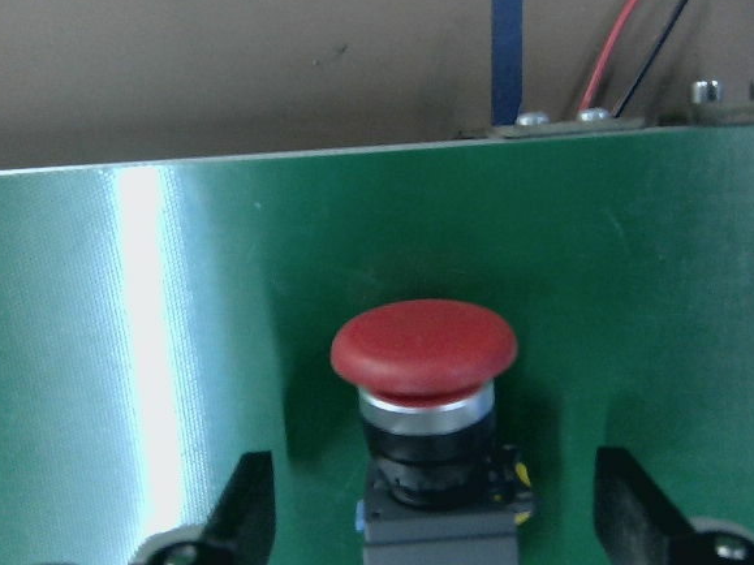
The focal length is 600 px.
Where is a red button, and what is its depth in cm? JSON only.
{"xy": [417, 353], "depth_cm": 12.5}
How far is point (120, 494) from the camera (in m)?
0.157
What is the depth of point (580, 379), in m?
0.147
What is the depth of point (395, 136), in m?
0.206
